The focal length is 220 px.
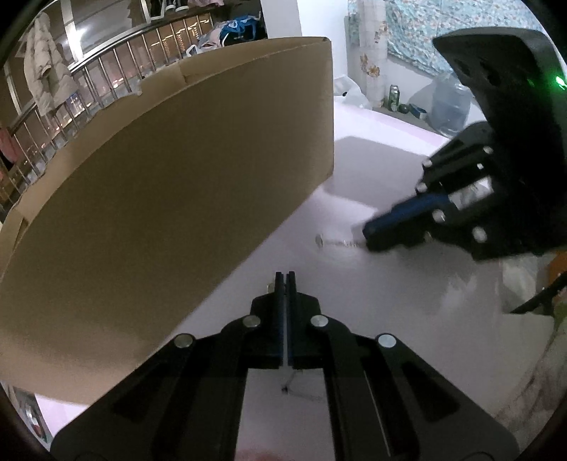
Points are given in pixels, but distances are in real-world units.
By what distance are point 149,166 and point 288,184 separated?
92 millimetres

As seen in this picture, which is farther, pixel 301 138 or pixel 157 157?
pixel 301 138

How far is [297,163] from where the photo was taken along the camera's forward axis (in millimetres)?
135

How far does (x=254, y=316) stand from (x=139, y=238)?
56 mm

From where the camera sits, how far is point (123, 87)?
128.5cm

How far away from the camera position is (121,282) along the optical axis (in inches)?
2.87

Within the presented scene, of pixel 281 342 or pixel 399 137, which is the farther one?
pixel 399 137

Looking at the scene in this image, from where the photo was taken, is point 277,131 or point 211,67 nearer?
point 277,131

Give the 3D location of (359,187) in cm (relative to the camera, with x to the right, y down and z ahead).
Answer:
(6.2, -3.3, 17.5)

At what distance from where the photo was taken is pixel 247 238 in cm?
13.6

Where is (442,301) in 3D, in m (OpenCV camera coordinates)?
(0.102, 0.049, 0.109)

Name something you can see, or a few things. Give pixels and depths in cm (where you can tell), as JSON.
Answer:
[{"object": "chain", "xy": [337, 243]}, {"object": "big cardboard box", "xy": [177, 195], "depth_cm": 7.9}]

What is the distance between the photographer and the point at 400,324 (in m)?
0.107

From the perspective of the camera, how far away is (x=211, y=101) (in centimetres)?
6.7

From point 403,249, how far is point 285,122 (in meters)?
0.112

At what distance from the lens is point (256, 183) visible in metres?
0.113

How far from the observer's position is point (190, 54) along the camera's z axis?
31.99 inches

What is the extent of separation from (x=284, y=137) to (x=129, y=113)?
22.1cm
